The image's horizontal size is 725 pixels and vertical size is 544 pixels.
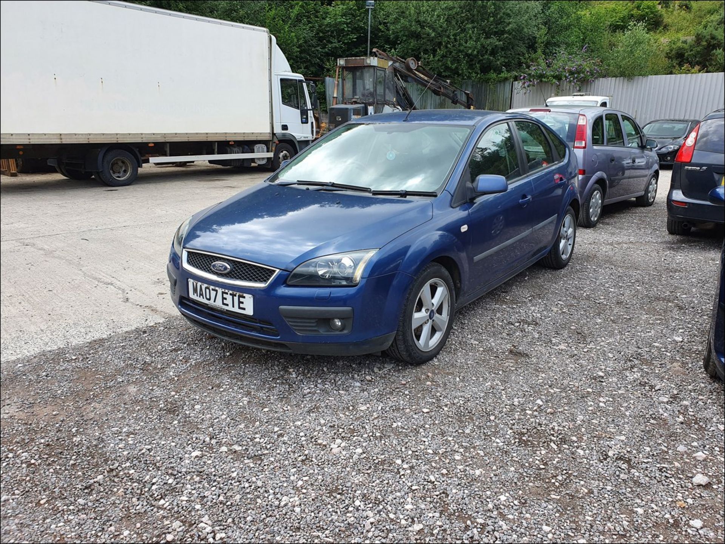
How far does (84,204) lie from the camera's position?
977 centimetres

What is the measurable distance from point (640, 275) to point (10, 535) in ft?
18.5

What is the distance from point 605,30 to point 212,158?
1367 cm

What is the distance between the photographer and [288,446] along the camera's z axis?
2.82 m

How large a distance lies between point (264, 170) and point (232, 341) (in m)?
13.4

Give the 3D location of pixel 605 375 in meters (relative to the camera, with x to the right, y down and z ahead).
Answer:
(1.53, 0.65, 3.60)

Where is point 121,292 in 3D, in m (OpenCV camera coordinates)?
(-2.11, 0.18, 5.01)

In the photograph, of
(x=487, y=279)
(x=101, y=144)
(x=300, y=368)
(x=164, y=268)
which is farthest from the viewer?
(x=101, y=144)

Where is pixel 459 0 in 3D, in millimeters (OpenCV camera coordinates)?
(4080, -11436, 24094)

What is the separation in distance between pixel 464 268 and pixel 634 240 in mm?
4471

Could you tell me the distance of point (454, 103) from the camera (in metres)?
21.7

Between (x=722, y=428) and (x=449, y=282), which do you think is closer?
(x=722, y=428)

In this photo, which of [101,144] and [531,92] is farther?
[531,92]

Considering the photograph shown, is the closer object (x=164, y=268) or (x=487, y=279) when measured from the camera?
(x=487, y=279)

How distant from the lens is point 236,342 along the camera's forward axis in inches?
136

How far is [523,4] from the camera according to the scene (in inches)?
953

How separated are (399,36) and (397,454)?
26.2 m

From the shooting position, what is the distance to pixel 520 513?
2.36 metres

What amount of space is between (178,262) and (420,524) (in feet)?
7.37

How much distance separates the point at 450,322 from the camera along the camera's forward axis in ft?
12.8

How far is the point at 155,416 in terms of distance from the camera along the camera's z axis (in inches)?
120

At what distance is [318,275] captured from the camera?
3195mm

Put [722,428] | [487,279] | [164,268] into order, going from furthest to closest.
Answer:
[164,268] → [487,279] → [722,428]
